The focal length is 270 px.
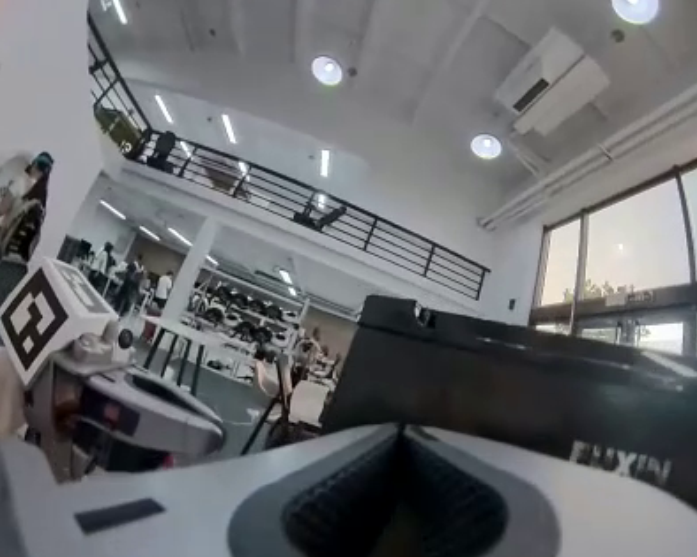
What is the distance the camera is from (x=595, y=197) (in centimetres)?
304.6

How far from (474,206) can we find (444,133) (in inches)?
67.38

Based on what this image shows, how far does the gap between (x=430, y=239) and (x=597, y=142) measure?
3.53 meters

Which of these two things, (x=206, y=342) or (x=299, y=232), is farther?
(x=299, y=232)

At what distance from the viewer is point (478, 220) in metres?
5.43

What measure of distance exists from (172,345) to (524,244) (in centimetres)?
568.2

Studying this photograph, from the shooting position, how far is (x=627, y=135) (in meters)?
2.12

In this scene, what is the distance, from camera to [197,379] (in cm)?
262.0

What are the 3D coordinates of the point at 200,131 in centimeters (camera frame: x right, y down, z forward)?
(-440.9, -422.7, 710.9)

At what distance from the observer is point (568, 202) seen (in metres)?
3.48

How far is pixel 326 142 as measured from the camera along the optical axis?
529.2 cm

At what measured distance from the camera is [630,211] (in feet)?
7.97

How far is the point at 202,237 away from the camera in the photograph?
4.26m

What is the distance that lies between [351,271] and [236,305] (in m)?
1.97

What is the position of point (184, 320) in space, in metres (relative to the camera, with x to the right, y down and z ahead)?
(-2.746, 0.663, 4.257)

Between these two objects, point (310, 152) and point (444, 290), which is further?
point (310, 152)

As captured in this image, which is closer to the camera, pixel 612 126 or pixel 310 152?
pixel 612 126

